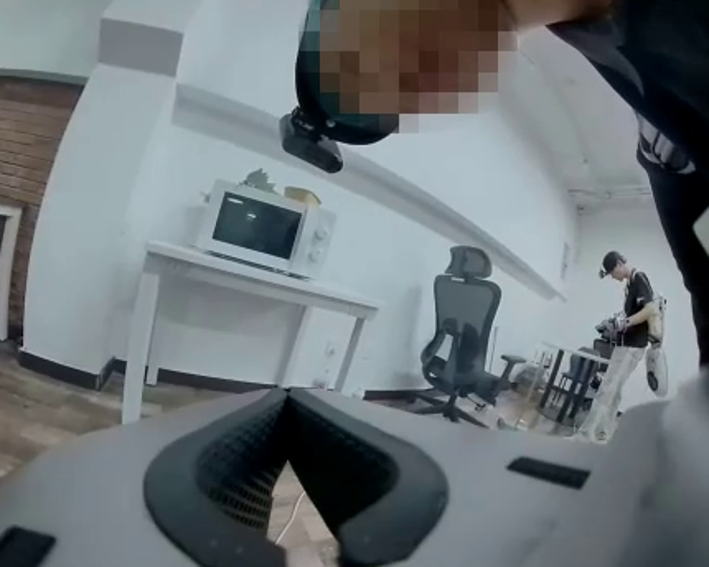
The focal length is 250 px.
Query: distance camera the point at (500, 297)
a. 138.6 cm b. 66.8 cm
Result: a
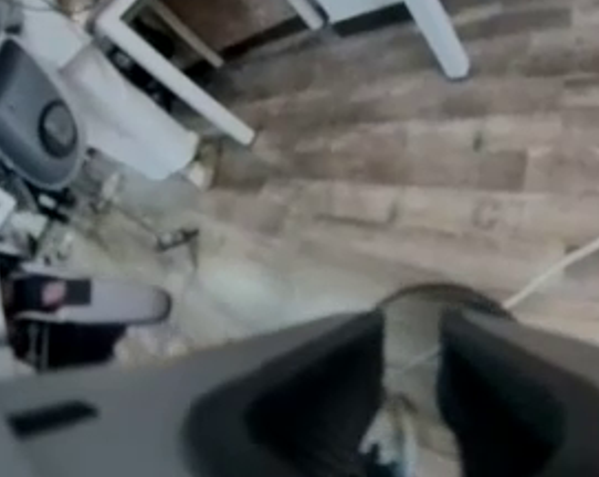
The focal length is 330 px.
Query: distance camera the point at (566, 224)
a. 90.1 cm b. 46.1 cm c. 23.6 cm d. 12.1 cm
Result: b
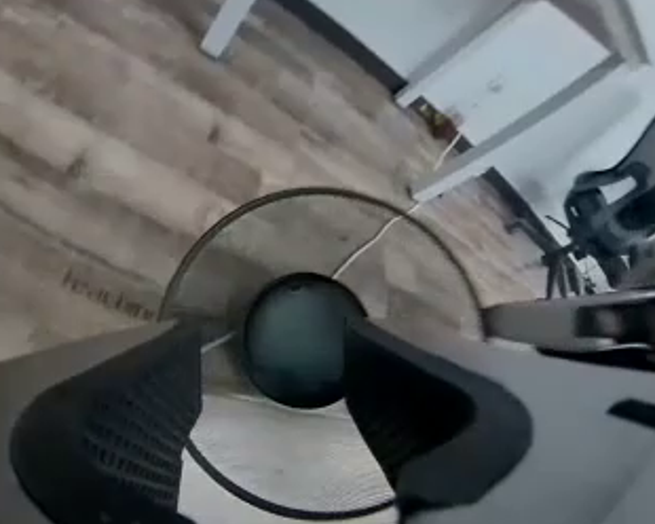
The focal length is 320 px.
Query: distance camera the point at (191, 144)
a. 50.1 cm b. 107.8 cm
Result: a
